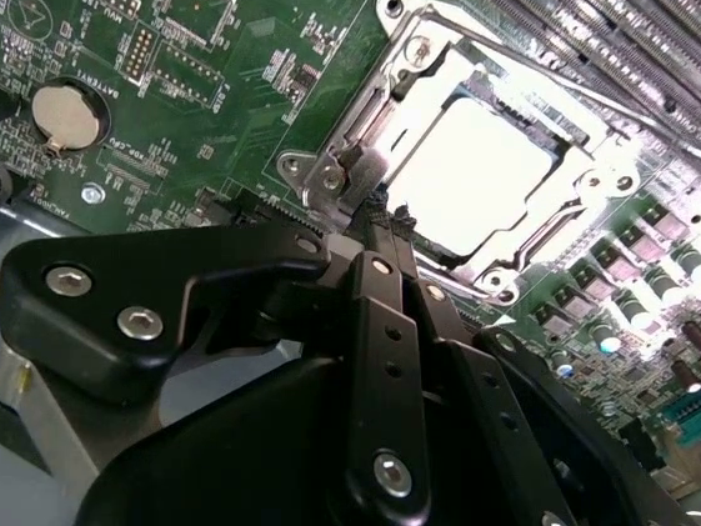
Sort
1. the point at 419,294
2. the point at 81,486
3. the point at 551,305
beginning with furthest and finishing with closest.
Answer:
the point at 551,305 > the point at 419,294 > the point at 81,486

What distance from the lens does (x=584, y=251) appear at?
17.9cm

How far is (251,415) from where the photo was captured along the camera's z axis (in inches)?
2.79

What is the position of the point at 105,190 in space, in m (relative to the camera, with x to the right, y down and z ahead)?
(-0.084, -0.025, 0.167)

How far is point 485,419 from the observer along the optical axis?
8.1cm

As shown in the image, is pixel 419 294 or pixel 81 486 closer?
pixel 81 486

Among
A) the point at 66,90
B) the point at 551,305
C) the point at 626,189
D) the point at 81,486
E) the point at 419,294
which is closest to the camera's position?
the point at 81,486

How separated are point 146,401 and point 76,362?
0.038 feet

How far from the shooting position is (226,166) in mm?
162

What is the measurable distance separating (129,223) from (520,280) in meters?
0.14

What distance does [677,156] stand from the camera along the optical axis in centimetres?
15.9

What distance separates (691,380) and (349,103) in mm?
175

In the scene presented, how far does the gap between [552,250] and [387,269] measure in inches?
3.29

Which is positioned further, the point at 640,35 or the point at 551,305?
the point at 551,305

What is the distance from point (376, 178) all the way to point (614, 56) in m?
0.07

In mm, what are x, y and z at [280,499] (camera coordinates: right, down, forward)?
(-9, 29, 61)

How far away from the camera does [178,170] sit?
6.43 inches

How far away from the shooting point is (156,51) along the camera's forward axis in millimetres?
143

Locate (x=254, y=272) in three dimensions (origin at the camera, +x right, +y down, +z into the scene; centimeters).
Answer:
(-1.9, 0.2, 9.7)

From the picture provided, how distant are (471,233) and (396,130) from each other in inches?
1.71

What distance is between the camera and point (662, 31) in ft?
0.45

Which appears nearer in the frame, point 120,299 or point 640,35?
point 120,299

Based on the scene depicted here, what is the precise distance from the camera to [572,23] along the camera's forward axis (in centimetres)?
13.6
